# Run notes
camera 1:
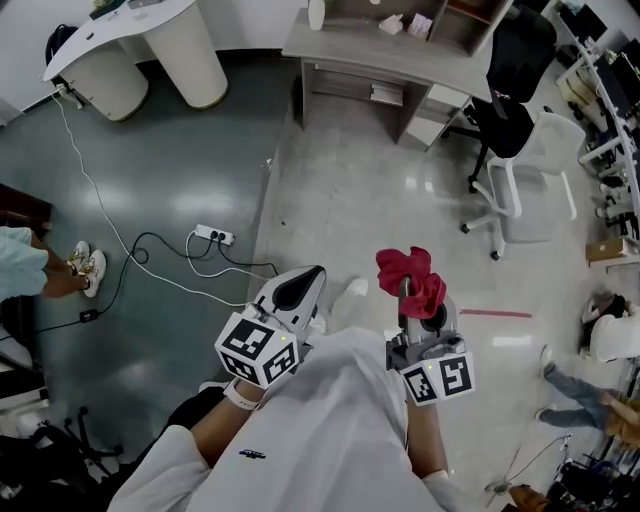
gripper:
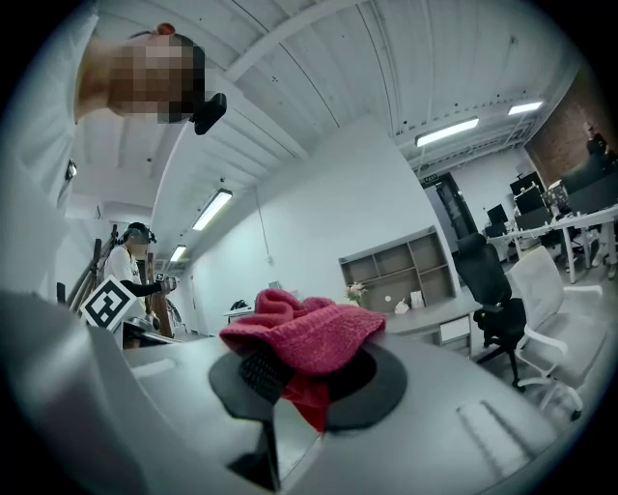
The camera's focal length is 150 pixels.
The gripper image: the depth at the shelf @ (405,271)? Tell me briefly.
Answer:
It's 116 centimeters away.
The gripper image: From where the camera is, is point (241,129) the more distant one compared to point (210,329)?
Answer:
No.
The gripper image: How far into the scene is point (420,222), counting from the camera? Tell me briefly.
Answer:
Estimated at 112 centimeters.
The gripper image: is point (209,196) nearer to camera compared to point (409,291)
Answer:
No.
